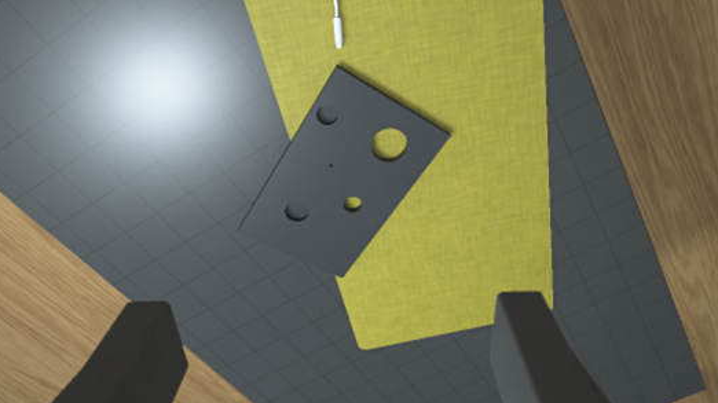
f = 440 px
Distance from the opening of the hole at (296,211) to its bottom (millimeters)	7
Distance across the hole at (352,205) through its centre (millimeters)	20
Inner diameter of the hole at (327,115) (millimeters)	21
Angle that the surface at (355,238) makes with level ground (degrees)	0
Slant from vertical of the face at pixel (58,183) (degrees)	90
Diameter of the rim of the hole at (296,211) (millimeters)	26
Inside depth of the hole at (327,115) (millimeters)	7
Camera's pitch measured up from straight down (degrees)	31
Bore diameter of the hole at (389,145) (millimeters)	37
